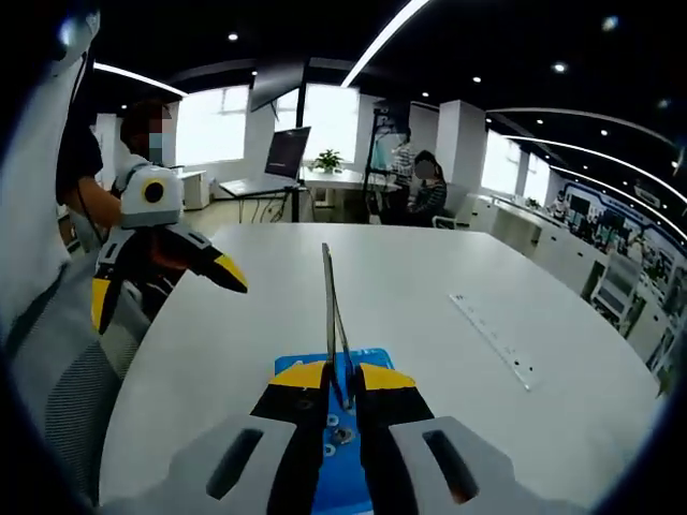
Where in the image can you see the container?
(324,481)

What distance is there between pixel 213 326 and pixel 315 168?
11.613 feet

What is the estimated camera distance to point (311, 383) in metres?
0.083

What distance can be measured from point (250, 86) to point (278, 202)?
2650mm

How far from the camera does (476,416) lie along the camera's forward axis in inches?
7.71

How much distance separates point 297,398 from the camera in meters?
0.071

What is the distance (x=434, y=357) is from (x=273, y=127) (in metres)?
4.747

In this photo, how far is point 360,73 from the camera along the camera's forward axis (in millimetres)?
3152

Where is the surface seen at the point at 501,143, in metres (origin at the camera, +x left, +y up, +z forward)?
(-3.853, 2.919, 4.002)

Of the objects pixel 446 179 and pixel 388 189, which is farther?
pixel 446 179

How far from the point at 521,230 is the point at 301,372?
3468 millimetres

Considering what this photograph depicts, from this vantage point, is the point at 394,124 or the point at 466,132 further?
the point at 466,132

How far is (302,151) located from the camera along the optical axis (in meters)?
0.795

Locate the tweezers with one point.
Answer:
(331, 311)

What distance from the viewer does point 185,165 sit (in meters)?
3.655

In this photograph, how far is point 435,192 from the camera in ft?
6.640

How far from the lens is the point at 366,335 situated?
0.332 metres

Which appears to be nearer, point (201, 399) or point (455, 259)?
point (201, 399)

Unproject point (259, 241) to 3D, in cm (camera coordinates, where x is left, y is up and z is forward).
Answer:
(24.4, 5.8, 61.5)
